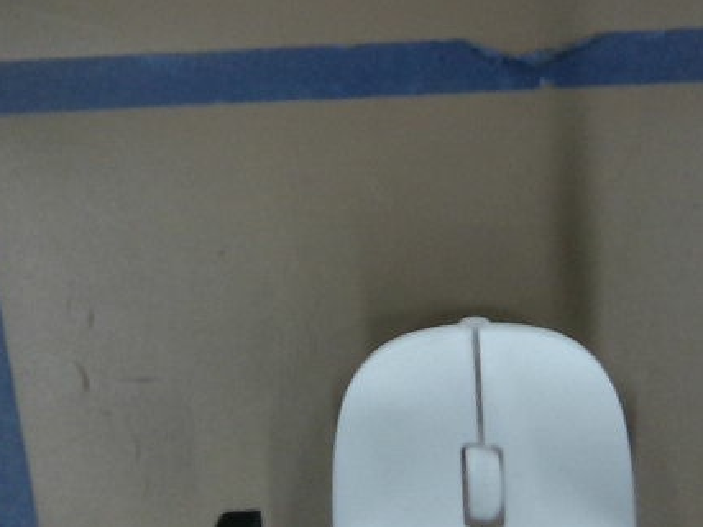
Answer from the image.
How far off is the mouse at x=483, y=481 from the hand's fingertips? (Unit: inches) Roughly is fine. 1 inch.
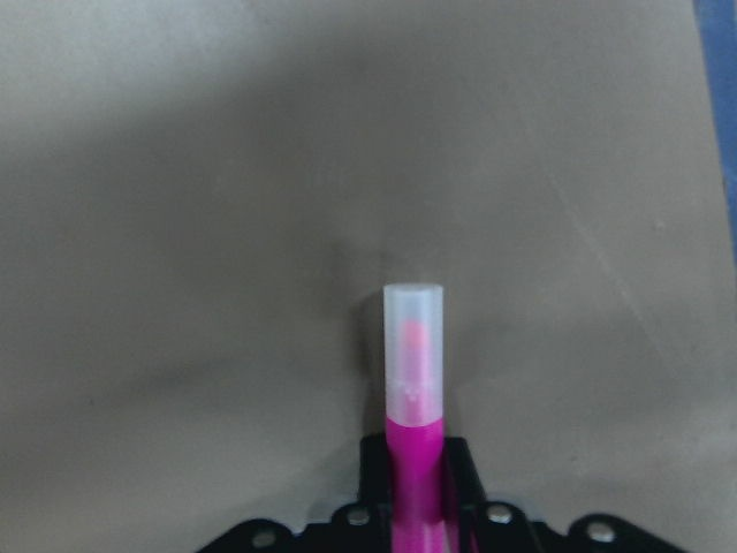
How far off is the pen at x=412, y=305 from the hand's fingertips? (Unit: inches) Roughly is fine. 2 inches.
